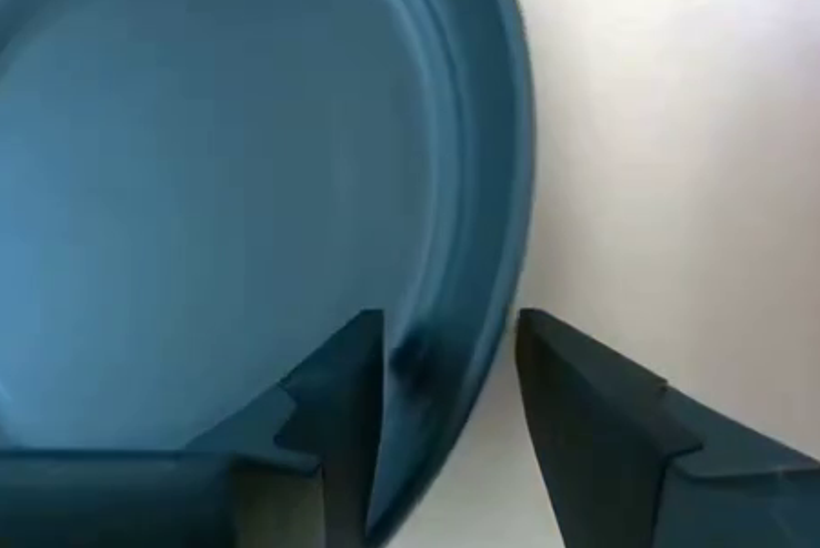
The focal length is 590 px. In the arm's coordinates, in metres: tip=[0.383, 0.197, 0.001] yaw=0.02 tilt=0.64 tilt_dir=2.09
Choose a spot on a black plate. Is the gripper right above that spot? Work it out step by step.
Black plate: at (171, 208)
Spot straight below the gripper: (458, 332)
Gap right in the picture ≈ -0.071 m
Gap up in the picture ≈ 0.031 m
Picture right, in the arm's axes = (cos(yaw), sin(yaw)) = (cos(0.02), sin(0.02)) = (1.000, 0.020)
Picture up, in the arm's axes = (-sin(yaw), cos(yaw)) = (-0.020, 1.000)
Move = gap right · picture right + gap up · picture up = -0.071 · (1.000, 0.020) + 0.031 · (-0.020, 1.000) = (-0.072, 0.030) m
New position = tip + move = (0.383, 0.197) + (-0.072, 0.030) = (0.311, 0.227) m
Distance to move = √((-0.072)² + 0.030²) = 0.078 m
Lined up (within 0.02 m)? 0.078 ≥ 0.02, so no
